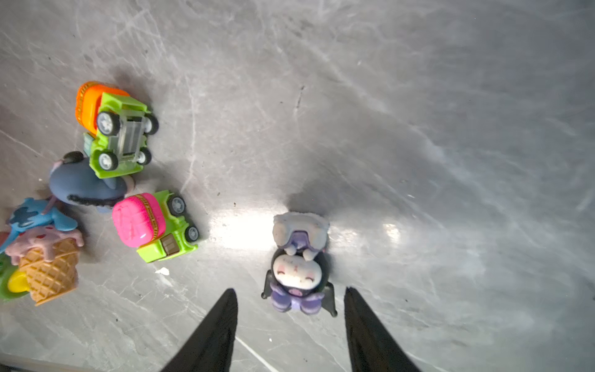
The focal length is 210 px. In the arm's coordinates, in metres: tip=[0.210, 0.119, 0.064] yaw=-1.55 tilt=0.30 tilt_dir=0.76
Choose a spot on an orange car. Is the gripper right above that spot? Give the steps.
Orange car: pixel (91, 89)
Going straight down, the gripper lands at: (296, 264)
Offset right in the image ~ -0.122 m
Offset up in the image ~ 0.091 m
Image right, in the arm's axes = (cos(yaw), sin(yaw)) = (cos(-1.55), sin(-1.55)) = (0.021, -1.000)
Image up, in the arm's axes = (-sin(yaw), cos(yaw)) = (1.000, 0.021)
Move = offset right * image right + offset up * image up = -0.122 * (0.021, -1.000) + 0.091 * (1.000, 0.021) = (0.088, 0.124) m
Target = tip + move = (0.210, 0.119) + (0.088, 0.124) = (0.298, 0.243) m
Distance to move = sqrt(0.088**2 + 0.124**2) = 0.152 m
Lined up (within 0.02 m)? 0.152 >= 0.02, so no
